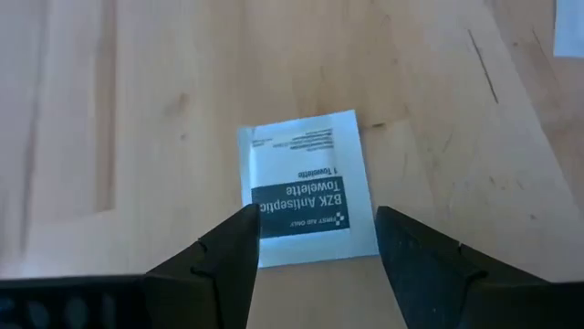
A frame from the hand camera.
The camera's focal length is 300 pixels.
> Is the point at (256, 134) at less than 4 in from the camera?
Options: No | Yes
No
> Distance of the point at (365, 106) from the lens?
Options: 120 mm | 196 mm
120 mm
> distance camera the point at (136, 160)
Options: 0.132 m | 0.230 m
0.132 m
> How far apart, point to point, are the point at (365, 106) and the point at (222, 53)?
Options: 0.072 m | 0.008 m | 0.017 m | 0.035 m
0.072 m
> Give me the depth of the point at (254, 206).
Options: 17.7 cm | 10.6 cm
10.6 cm
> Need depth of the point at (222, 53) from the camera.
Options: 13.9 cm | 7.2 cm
13.9 cm
